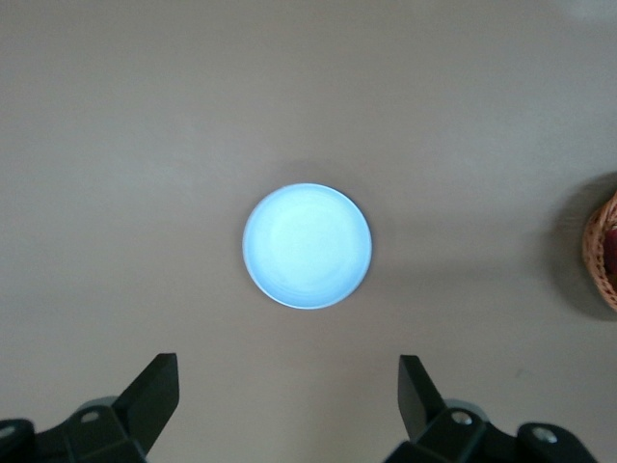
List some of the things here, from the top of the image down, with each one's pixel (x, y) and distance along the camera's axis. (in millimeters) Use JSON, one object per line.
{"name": "light blue plate", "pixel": [308, 246], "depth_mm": 607}
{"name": "brown wicker basket", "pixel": [593, 256], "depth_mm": 554}

